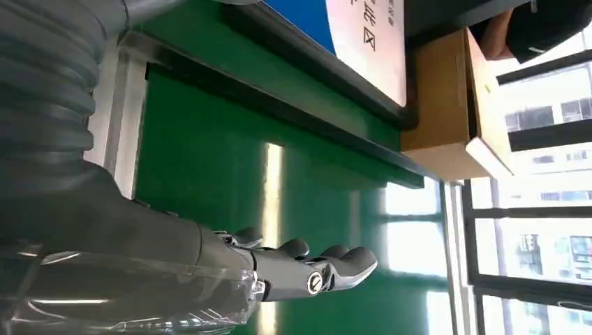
### Check whether point (260, 220) lies at a greater depth than point (185, 166).
yes

### Which of these is closer to the viewer: point (292, 101) or point (317, 156)?
point (292, 101)

### Need to know how much deeper point (412, 22) is than point (287, 79). (in mm) A rough figure will do. Number only.
165

### Please report the distance between the lens and point (279, 70). (in mm) A rough figure will do. Number only.
303

### how far is point (317, 156) from point (292, 101) in real life
(in mm) A rough figure will do. Number only.
112

